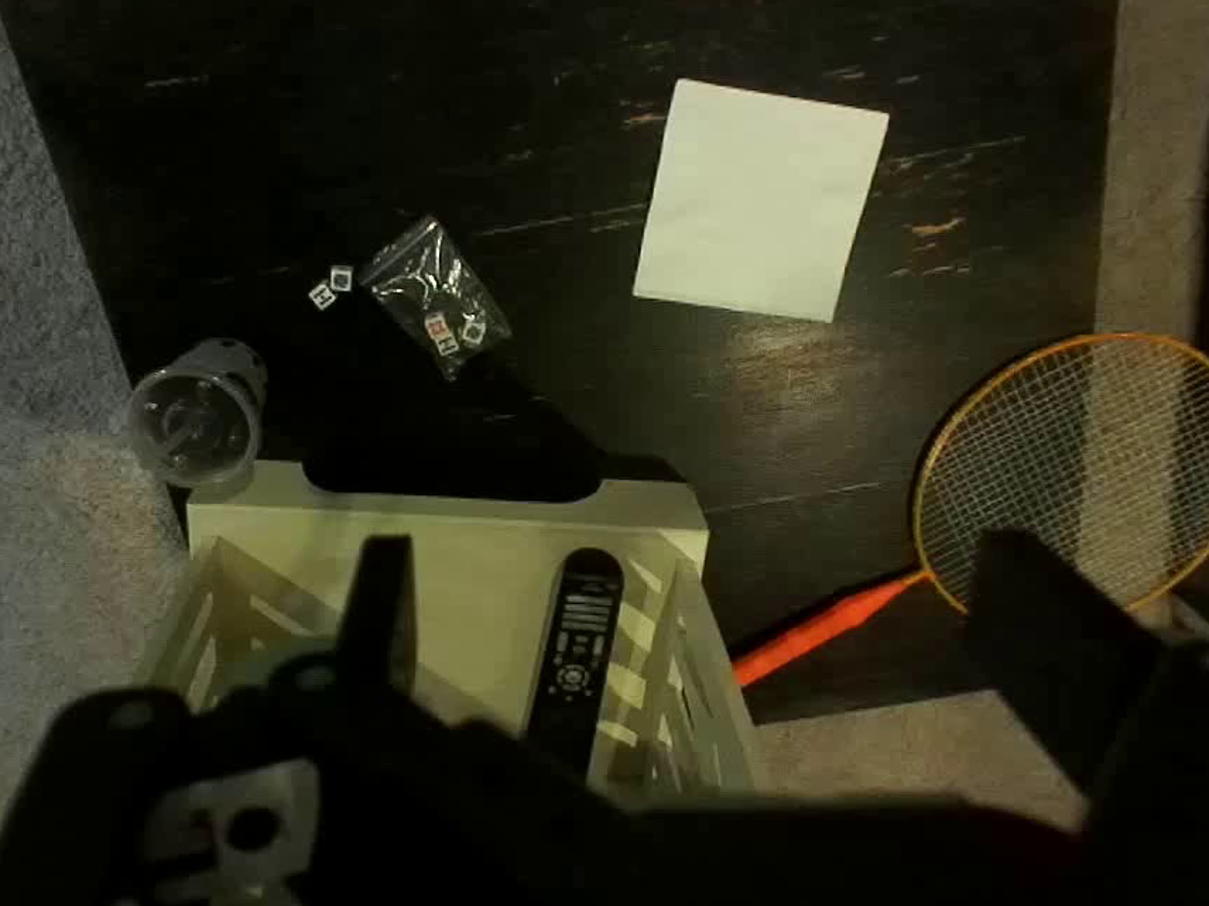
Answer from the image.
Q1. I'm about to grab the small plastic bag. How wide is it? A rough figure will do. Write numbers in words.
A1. seven centimetres

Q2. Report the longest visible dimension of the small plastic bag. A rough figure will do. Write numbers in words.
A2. eleven centimetres

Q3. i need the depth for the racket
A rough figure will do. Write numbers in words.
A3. eighty-nine centimetres

